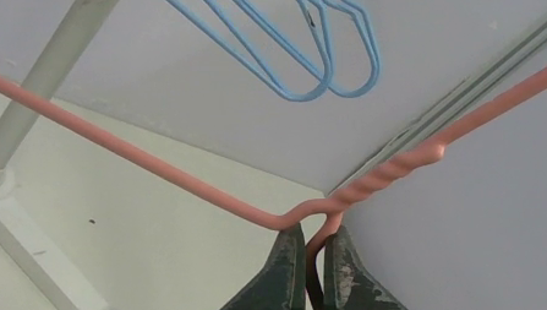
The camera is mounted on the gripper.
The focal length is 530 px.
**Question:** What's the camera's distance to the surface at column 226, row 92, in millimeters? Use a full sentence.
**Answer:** The z-distance from the camera to the surface at column 226, row 92 is 759 millimeters.

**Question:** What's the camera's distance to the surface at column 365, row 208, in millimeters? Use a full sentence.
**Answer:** The z-distance from the camera to the surface at column 365, row 208 is 1013 millimeters.

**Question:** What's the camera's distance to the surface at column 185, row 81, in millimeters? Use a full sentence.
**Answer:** The z-distance from the camera to the surface at column 185, row 81 is 721 millimeters.

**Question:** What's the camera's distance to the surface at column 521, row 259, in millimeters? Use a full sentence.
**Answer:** The z-distance from the camera to the surface at column 521, row 259 is 781 millimeters.

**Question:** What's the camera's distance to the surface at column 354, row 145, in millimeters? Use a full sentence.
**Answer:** The z-distance from the camera to the surface at column 354, row 145 is 953 millimeters.

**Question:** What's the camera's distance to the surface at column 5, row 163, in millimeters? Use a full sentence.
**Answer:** The z-distance from the camera to the surface at column 5, row 163 is 489 millimeters.

